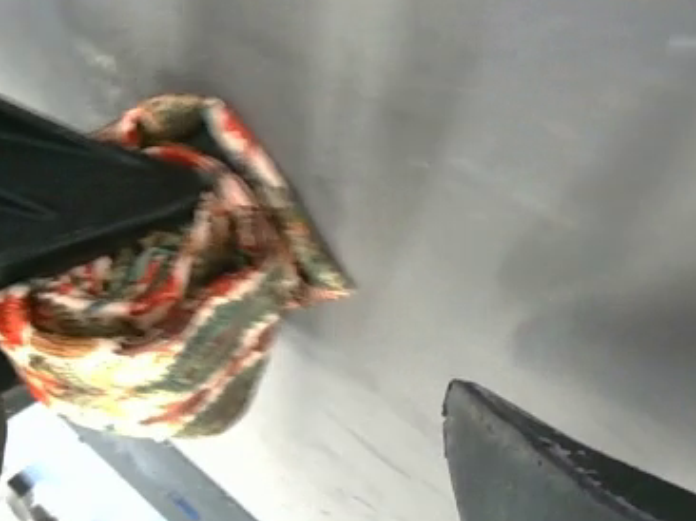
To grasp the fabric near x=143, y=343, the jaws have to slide left.
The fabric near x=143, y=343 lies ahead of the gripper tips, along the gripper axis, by 0.015 m.
